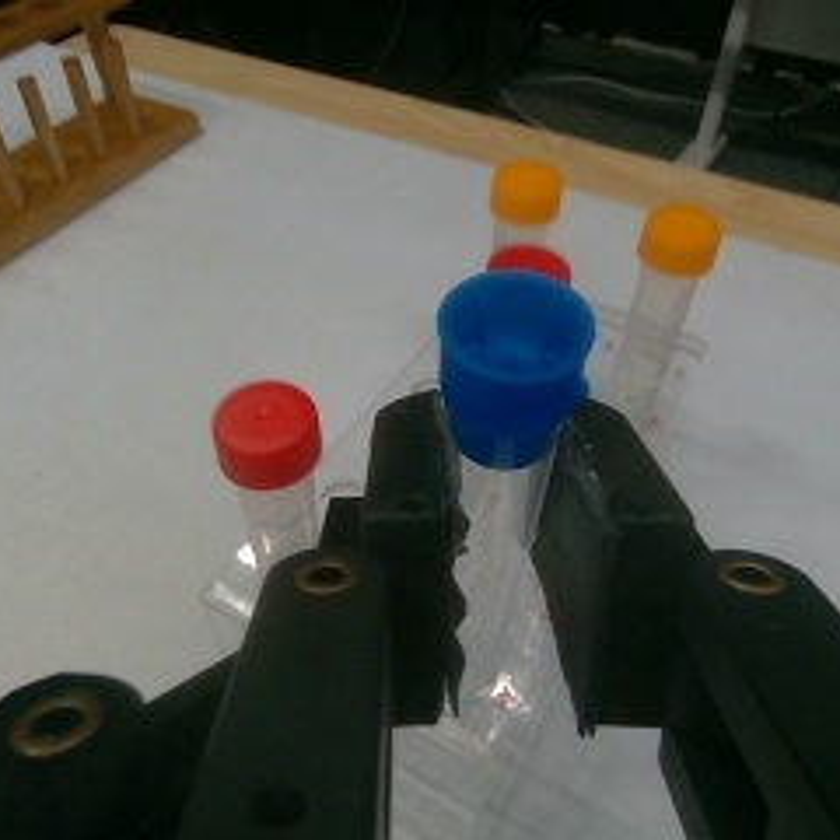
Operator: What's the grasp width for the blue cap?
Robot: The width across the blue cap works out to 1.2 centimetres.
